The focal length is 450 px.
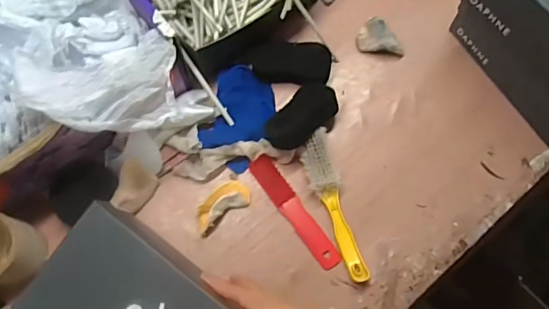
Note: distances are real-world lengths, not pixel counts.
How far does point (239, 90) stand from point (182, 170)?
0.151 metres

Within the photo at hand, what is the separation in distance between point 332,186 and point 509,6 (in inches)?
13.15

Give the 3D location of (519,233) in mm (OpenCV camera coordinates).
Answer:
(641, 206, 1180)

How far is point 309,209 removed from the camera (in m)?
0.660

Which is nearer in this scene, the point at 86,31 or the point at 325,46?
the point at 86,31

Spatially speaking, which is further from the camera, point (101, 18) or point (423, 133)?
point (423, 133)

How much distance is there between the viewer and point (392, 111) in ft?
2.343

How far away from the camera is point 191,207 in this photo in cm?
66.4

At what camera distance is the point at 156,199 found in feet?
2.178

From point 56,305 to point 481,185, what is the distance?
0.589 metres

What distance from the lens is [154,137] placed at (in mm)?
684

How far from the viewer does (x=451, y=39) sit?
2.440 ft

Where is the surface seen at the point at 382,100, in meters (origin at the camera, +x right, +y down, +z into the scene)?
(0.171, -0.086, 0.718)

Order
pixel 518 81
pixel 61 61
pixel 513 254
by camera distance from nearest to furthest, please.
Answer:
1. pixel 61 61
2. pixel 518 81
3. pixel 513 254

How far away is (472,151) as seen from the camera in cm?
68.4

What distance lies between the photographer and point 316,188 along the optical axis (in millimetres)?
652

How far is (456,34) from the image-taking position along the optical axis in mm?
735

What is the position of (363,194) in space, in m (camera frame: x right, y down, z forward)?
(0.130, 0.059, 0.662)

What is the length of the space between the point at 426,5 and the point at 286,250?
1.560ft

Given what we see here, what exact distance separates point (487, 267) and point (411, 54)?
717mm

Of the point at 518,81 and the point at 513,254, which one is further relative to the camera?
the point at 513,254

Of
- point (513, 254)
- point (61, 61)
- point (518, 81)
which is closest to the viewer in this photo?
point (61, 61)

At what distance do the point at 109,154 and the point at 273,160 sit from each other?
252 millimetres
